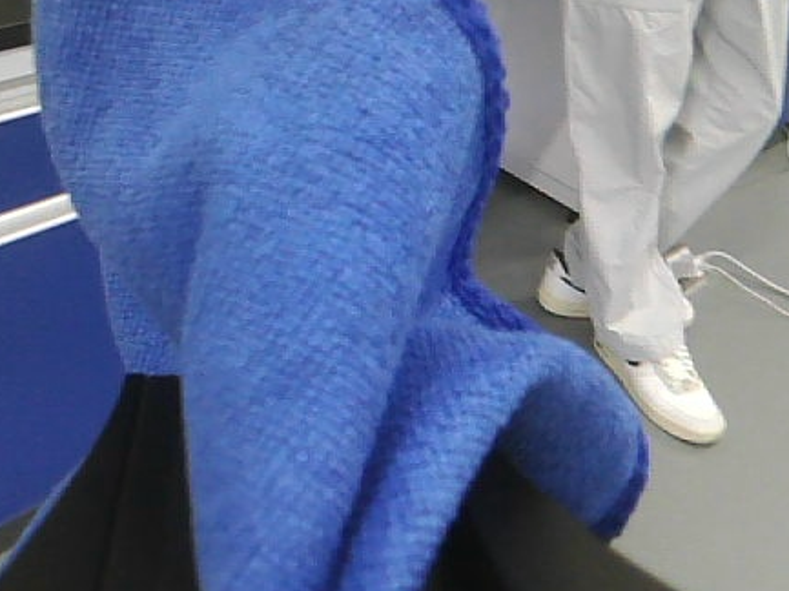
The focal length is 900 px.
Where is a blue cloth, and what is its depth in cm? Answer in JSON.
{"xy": [272, 93], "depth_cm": 9.7}
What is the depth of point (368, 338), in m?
0.09
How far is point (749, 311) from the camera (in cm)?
174.8
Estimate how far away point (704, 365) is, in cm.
161.0
